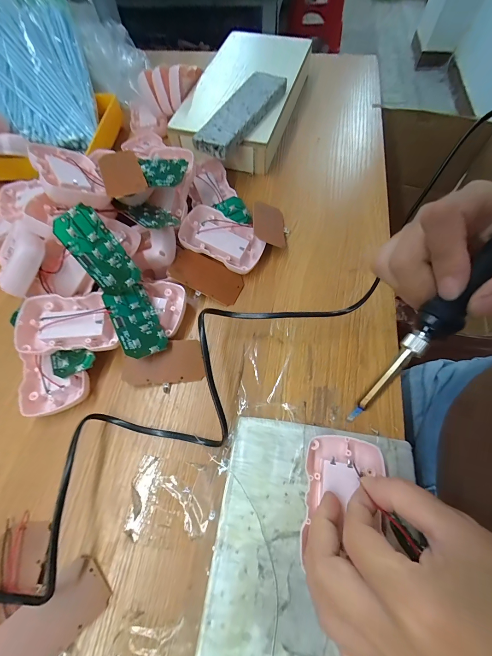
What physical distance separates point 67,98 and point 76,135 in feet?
0.16

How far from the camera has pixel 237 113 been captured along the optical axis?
33.6 cm

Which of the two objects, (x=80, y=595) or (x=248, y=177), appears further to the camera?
(x=248, y=177)

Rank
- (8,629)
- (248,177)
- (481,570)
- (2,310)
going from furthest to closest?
(248,177)
(2,310)
(8,629)
(481,570)

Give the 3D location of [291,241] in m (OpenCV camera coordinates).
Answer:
(0.053, -0.100, 0.322)

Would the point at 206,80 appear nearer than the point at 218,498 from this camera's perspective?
No

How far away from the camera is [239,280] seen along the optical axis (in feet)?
0.98

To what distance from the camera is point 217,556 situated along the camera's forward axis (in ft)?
0.64

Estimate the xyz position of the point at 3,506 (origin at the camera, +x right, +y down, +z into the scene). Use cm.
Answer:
(-19.0, 14.0, 21.9)

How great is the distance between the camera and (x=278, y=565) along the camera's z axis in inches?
7.53

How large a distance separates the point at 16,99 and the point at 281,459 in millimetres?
529

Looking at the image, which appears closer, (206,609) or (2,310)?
(206,609)

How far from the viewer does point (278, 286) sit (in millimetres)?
299

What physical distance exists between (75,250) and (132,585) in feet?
0.84

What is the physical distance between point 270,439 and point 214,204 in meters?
0.26

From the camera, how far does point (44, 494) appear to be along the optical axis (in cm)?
22.3

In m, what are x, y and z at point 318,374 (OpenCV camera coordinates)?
(0.066, 0.043, 0.255)

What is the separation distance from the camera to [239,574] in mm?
189

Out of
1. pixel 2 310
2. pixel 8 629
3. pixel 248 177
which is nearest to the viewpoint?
pixel 8 629

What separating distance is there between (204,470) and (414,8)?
6.730 feet

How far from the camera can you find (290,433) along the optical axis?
0.748ft

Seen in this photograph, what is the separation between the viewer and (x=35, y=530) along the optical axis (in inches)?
8.26

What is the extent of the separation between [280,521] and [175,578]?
0.08 metres
